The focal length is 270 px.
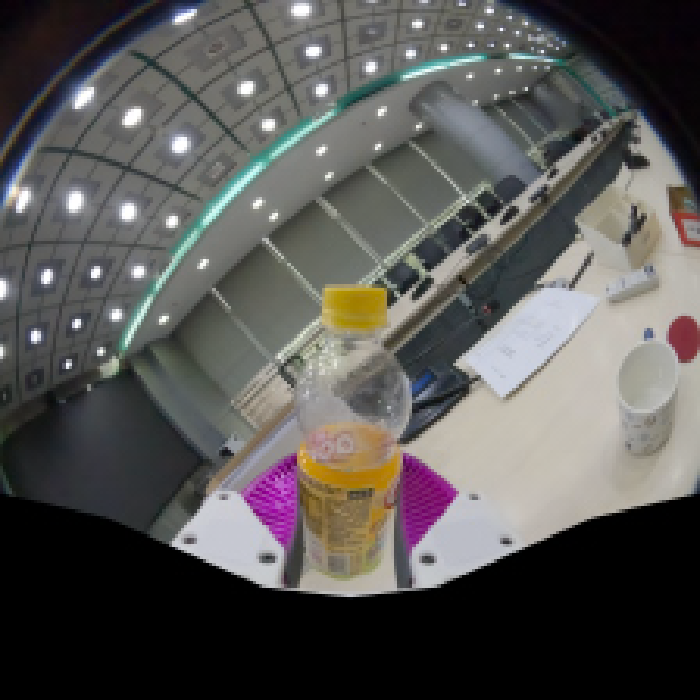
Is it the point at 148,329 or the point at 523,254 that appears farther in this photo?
the point at 148,329

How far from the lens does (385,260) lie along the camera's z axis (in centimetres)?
516.7

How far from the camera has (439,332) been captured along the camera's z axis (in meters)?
1.816

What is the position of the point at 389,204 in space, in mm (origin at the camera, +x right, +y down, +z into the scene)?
(793, -2972, 5035)

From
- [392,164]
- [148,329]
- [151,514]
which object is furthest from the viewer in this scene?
[392,164]

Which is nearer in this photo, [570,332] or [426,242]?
[570,332]

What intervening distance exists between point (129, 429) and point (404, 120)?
6.933 metres

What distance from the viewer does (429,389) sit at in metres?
0.569

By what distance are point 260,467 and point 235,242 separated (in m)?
4.444

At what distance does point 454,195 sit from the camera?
16.941 ft

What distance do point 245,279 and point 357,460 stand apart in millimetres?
5341

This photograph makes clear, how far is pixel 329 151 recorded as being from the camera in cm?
340.5

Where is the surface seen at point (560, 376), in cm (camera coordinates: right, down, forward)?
(33.0, 4.3, 33.1)

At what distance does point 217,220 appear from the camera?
2.978 meters

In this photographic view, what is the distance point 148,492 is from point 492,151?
22.812 feet

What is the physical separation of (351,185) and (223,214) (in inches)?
118.61

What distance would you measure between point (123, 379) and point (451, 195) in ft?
24.118

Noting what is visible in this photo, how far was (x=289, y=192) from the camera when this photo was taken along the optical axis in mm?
3797

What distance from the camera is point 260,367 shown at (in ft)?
16.643

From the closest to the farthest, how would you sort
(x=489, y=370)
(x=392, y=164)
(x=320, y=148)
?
(x=489, y=370) < (x=320, y=148) < (x=392, y=164)

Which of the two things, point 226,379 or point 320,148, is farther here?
point 226,379

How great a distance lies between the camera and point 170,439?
336.9 cm

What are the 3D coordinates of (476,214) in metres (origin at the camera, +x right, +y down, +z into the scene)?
(2.752, -2.949, 4.977)
